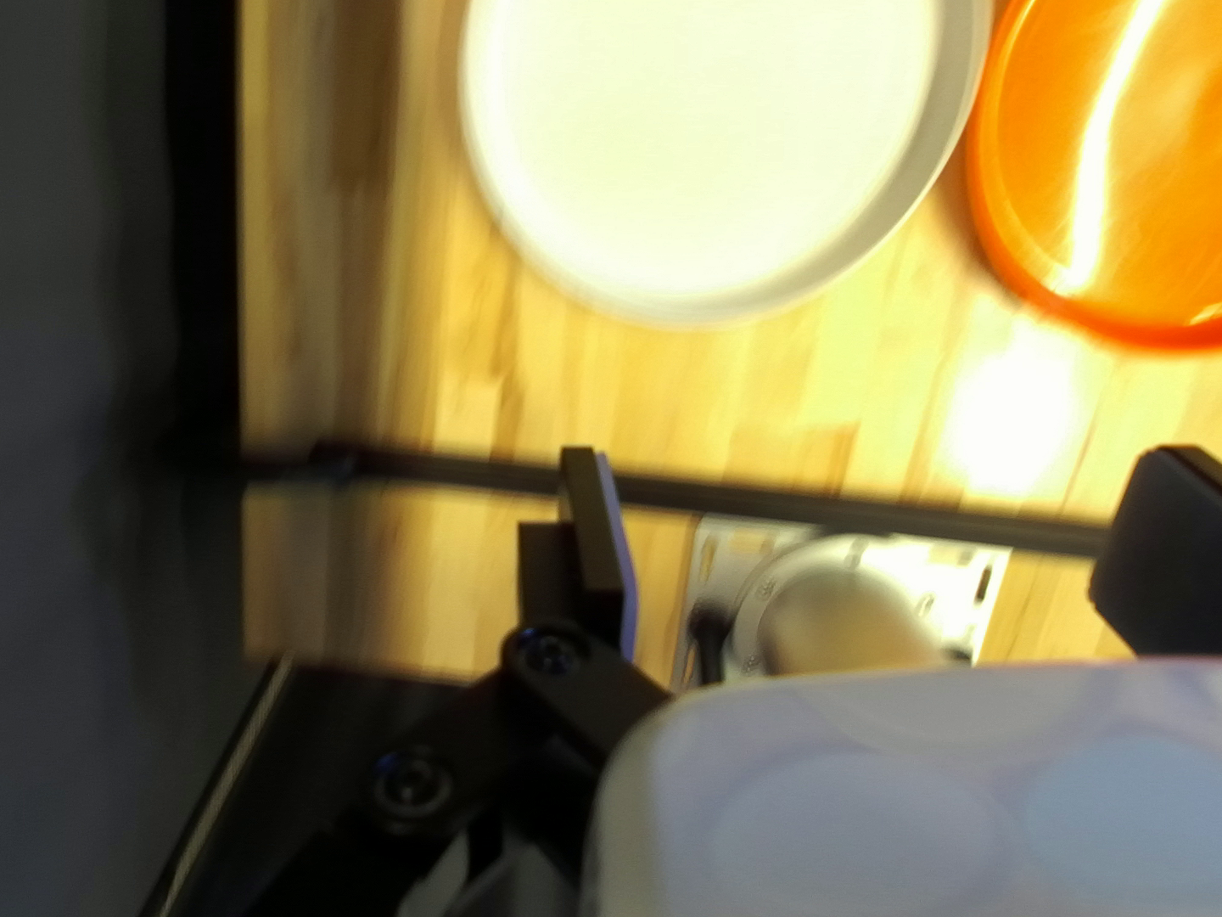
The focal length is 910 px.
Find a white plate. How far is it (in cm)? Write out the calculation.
Pixel: (713, 138)
Edge pixels: (473, 162), (944, 162)
Span in pixels = 944 - 473 = 471 px
Real span: about 23.5 cm
Distance from the camera = focal length * real span / span in pixels = 910 * 23.5 / 471 = 45.4 cm
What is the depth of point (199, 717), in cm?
81.9
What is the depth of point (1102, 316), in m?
0.48
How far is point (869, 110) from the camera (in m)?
0.46
